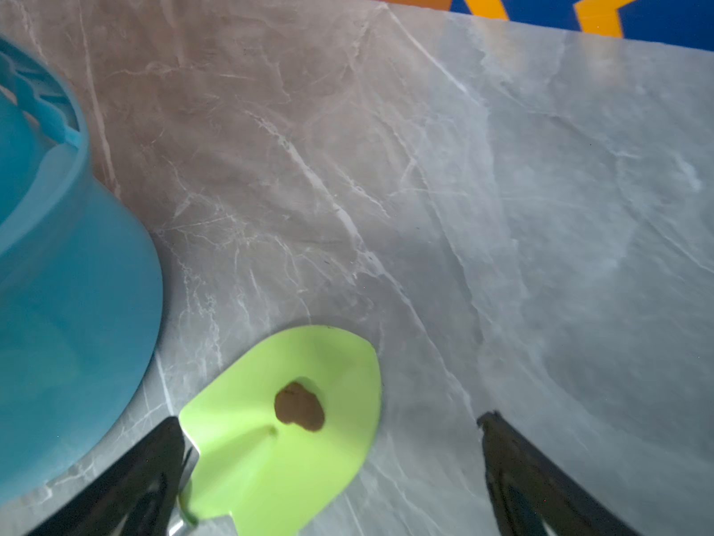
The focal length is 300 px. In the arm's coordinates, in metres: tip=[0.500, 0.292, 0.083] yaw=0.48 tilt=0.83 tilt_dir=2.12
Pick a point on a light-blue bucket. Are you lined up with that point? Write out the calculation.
Light-blue bucket: pixel (6, 278)
Spot straight below the gripper: (343, 415)
Error right in the image ≈ -0.073 m
Error up in the image ≈ 0.035 m
Image right, in the arm's axes = (cos(yaw), sin(yaw)) = (cos(0.48), sin(0.48)) = (0.887, 0.462)
Image up, in the arm's axes = (-sin(yaw), cos(yaw)) = (-0.462, 0.887)
Move = error right × image right + error up × image up = -0.073 × (0.887, 0.462) + 0.035 × (-0.462, 0.887) = (-0.081, -0.003) m
Goal = tip + move = (0.500, 0.292) + (-0.081, -0.003) = (0.419, 0.289) m
Distance to move = √((-0.081)² + (-0.003)²) = 0.081 m
Lined up (within 0.02 m)? 0.081 ≥ 0.02, so no
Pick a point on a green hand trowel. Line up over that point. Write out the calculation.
Green hand trowel: pixel (248, 465)
Spot straight below the gripper: (343, 415)
Error right in the image ≈ -0.046 m
Error up in the image ≈ -0.020 m
Image right, in the arm's axes = (cos(yaw), sin(yaw)) = (cos(0.48), sin(0.48)) = (0.887, 0.462)
Image up, in the arm's axes = (-sin(yaw), cos(yaw)) = (-0.462, 0.887)
Move = error right × image right + error up × image up = -0.046 × (0.887, 0.462) + (-0.020) × (-0.462, 0.887) = (-0.032, -0.039) m
Goal = tip + move = (0.500, 0.292) + (-0.032, -0.039) = (0.468, 0.253) m
Distance to move = √((-0.032)² + (-0.039)²) = 0.050 m
Lined up to begin with (within 0.02 m)? 0.050 ≥ 0.02, so no
